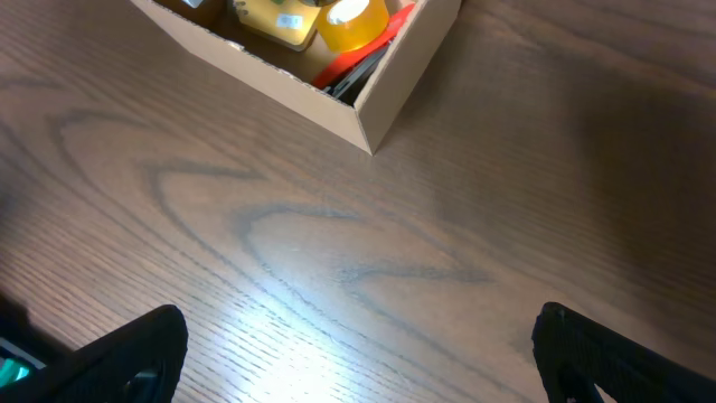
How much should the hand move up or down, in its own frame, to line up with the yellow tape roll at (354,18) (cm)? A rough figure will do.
Move the gripper 8 cm up.

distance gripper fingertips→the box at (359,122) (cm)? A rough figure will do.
The box at (359,122) is 14 cm away.

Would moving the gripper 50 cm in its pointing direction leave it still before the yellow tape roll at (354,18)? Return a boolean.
false

